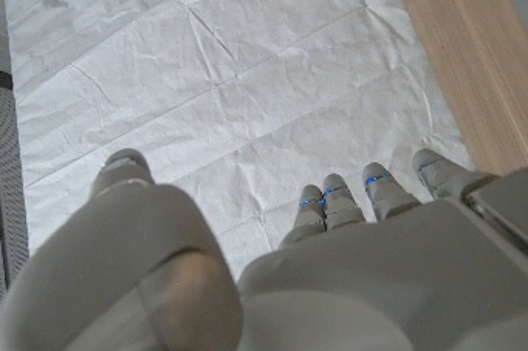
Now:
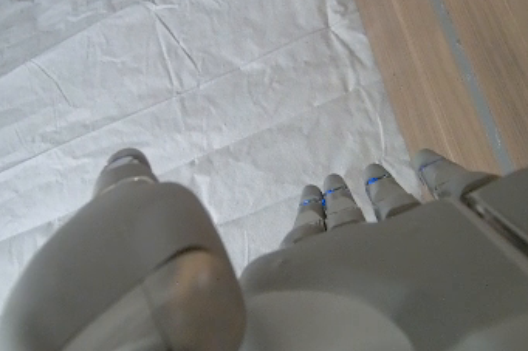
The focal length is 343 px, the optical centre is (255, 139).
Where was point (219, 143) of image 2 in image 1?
[260, 131]
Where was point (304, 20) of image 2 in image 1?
[340, 1]
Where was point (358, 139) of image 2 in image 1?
[404, 118]
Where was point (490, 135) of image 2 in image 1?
out of view
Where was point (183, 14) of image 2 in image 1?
[216, 6]
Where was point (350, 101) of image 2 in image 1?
[393, 79]
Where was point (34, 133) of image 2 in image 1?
[80, 134]
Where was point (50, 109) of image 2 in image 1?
[93, 109]
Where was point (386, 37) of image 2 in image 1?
[432, 10]
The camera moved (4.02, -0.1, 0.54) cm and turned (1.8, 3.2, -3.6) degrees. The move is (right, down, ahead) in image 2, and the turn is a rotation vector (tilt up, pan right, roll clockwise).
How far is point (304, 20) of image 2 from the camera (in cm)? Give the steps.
In image 1: (340, 1)
Lens distortion: small, but non-square pixels can throw off triangulation
Estimated depth ≈ 59.5 cm
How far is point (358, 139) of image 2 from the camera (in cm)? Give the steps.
In image 1: (404, 118)
Lens distortion: small
With the camera's turn undone = (404, 118) rotated by (-1.8, -3.2, 3.6) degrees = (382, 138)
Disparity in x = 382 - 358 = 24 px
Pixels from centre = 382 - 255 = 127 px
Depth = (focal length * move right - pixels from centre * move ahead) / disparity = (343 * 4.02 - 127 * 0.54) / 24 = (1378.86 - 68.58) / 24 = 1310.28 / 24 = 54.6 cm
